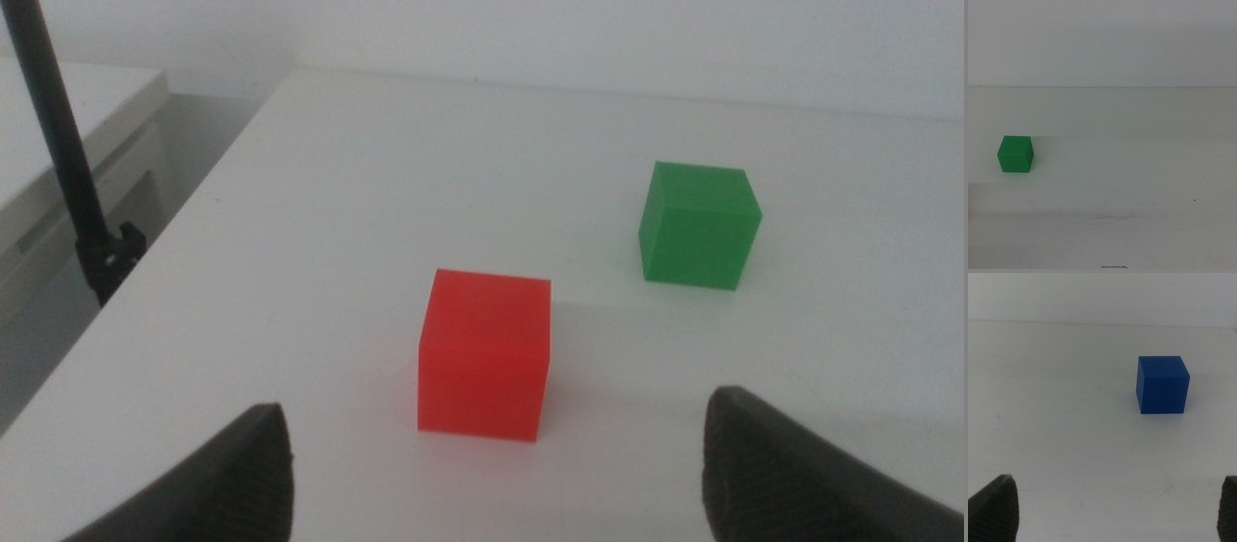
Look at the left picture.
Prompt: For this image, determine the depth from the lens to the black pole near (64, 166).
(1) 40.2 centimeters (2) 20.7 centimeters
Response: (1)

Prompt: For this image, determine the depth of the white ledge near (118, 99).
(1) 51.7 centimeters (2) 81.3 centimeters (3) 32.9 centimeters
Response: (1)

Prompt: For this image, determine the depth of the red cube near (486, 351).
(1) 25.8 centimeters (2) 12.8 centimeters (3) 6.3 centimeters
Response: (1)

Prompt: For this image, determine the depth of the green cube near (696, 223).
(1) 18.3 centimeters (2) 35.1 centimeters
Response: (2)

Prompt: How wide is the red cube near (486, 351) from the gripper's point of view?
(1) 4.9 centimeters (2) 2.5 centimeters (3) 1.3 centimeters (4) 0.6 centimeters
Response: (1)

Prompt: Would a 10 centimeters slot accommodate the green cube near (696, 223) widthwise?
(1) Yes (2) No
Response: (1)

